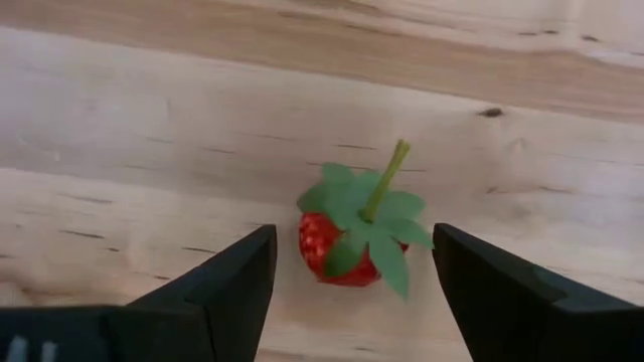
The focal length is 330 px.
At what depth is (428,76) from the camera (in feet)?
0.339

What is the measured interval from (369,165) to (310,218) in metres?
0.027

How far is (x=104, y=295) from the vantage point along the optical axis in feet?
0.389

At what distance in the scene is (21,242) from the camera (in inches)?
4.49

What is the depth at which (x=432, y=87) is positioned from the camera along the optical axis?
0.104 metres

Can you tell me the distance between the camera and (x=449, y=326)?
125 millimetres

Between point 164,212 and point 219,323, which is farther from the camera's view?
point 164,212

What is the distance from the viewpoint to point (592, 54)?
0.102m

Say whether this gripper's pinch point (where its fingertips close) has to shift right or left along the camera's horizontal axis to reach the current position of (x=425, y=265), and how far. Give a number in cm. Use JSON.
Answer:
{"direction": "right", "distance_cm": 2.5}

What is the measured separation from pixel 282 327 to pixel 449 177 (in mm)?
83

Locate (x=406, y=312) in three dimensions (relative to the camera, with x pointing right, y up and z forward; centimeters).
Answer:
(2.9, -5.0, 12.3)

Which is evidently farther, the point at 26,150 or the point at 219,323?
the point at 26,150

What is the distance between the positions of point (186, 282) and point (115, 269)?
7.0 cm

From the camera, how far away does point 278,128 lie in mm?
106

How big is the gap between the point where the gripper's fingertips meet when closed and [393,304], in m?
0.034

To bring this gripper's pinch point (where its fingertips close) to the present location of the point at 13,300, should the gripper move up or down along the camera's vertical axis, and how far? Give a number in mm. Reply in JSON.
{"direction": "down", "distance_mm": 22}

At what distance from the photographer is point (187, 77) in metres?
0.102

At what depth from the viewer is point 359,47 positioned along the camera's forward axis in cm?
10.1

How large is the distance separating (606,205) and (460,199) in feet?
0.173

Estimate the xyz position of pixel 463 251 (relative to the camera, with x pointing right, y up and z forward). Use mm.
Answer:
(35, -19, 85)

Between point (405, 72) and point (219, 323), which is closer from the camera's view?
point (219, 323)

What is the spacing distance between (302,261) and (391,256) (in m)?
0.037

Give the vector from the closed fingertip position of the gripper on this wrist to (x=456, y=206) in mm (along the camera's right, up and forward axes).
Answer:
(34, 10, 4)

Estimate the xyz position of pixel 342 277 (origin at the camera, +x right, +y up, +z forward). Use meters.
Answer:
(0.004, -0.028, 0.096)

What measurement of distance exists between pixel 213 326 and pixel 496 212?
9.8cm
